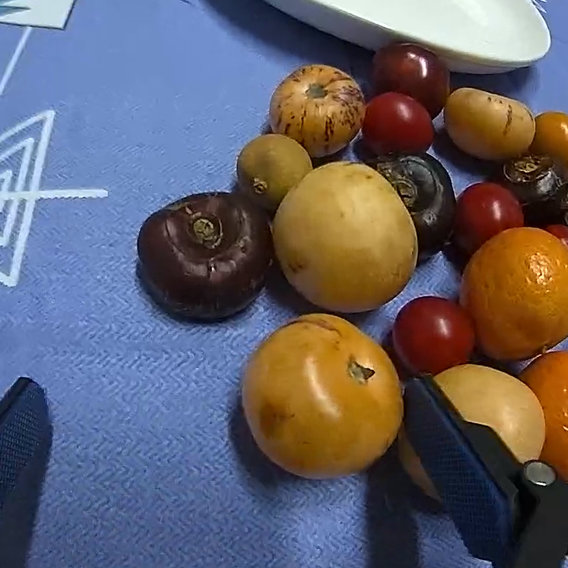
Horizontal move in the image needed to bring the orange persimmon-like fruit at pixel (321, 396) to the dark purple fruit at pixel (204, 255): left.
direction to move the pale round fruit at pixel (343, 237) to reach the dark purple fruit at pixel (204, 255), left or right: left
The orange persimmon-like fruit at pixel (321, 396) is the target; the vertical direction the pale round fruit at pixel (343, 237) needs to travel in the image is down.
Vertical direction in the photo, the dark purple fruit at pixel (204, 255) to the orange persimmon-like fruit at pixel (321, 396): down.
